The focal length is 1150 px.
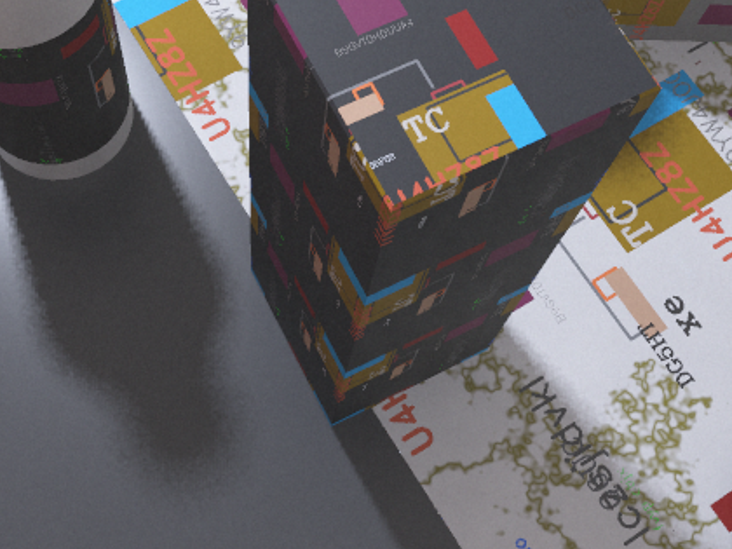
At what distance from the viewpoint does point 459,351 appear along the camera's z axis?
42.8 cm

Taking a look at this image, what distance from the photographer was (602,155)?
0.933 feet

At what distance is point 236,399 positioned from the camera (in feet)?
1.444

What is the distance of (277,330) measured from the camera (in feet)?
1.480

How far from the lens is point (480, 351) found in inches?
17.70

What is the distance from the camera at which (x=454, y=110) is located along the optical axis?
0.251 metres

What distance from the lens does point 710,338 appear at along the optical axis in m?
0.466

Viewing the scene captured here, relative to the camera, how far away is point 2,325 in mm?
442
